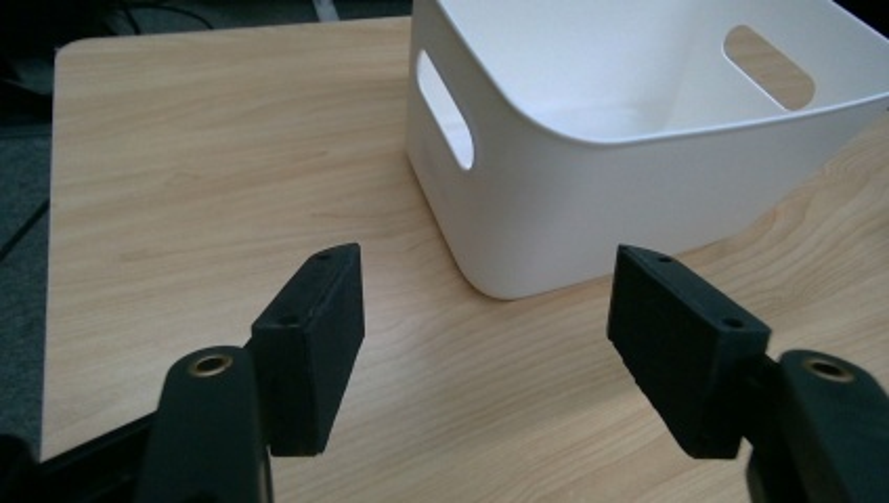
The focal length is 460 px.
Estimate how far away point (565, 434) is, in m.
0.259
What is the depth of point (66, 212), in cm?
29.1
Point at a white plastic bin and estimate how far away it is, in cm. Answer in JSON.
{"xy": [527, 89], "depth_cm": 38.5}
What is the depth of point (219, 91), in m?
0.375
